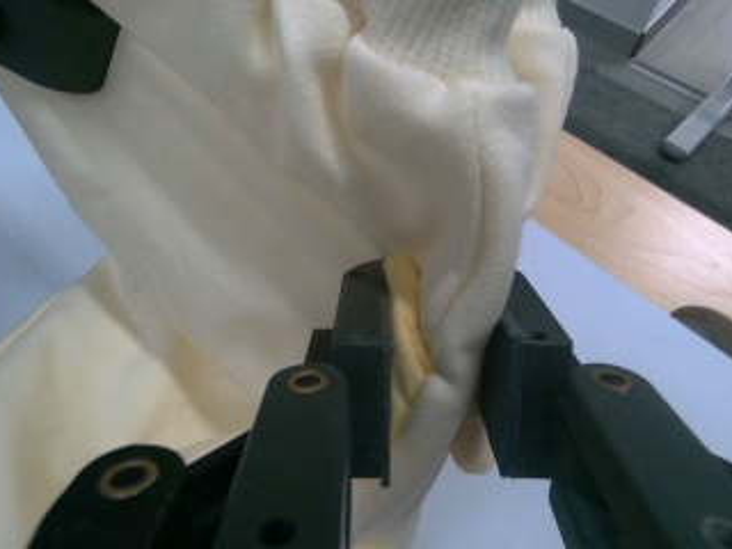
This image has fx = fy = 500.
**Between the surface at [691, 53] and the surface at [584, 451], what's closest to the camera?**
The surface at [584, 451] is in front.

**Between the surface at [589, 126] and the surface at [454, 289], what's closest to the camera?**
The surface at [454, 289] is in front.

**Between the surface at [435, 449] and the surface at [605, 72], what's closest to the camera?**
The surface at [435, 449] is in front.

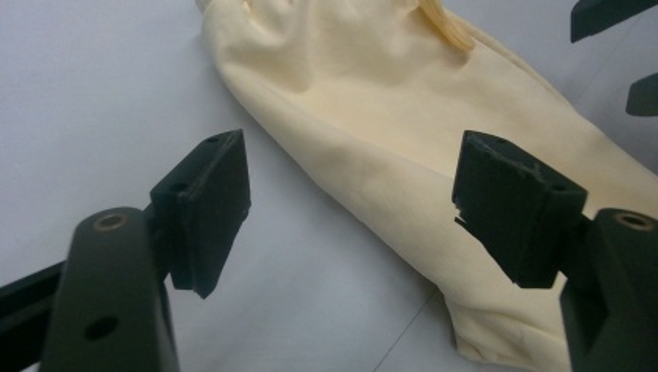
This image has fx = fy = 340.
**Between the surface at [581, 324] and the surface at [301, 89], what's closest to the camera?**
The surface at [581, 324] is in front.

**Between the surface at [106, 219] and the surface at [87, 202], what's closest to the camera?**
The surface at [106, 219] is in front.

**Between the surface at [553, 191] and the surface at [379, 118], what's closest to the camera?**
The surface at [553, 191] is in front.

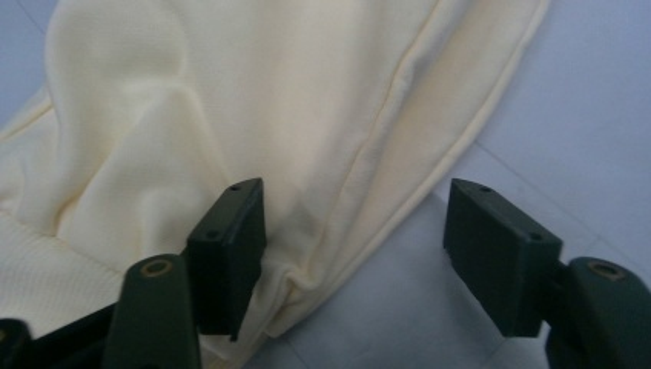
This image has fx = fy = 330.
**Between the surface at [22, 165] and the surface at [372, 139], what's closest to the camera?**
The surface at [372, 139] is in front.

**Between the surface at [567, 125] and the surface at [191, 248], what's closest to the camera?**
The surface at [191, 248] is in front.

